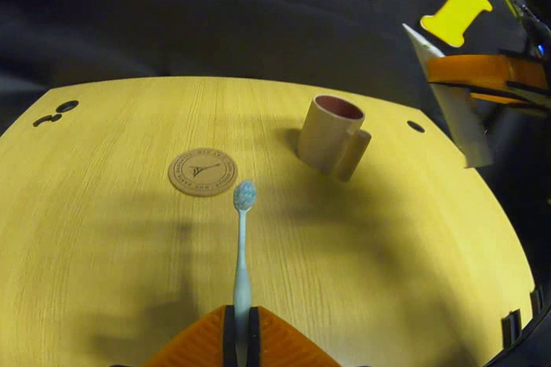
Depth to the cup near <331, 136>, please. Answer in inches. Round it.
Roughly 11 inches.
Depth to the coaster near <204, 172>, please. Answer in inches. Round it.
Roughly 12 inches.
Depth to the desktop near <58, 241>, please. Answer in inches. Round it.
Roughly 8 inches.
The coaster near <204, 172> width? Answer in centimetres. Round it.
Something like 8 centimetres.
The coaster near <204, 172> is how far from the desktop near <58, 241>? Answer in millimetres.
Straight line: 193 millimetres.
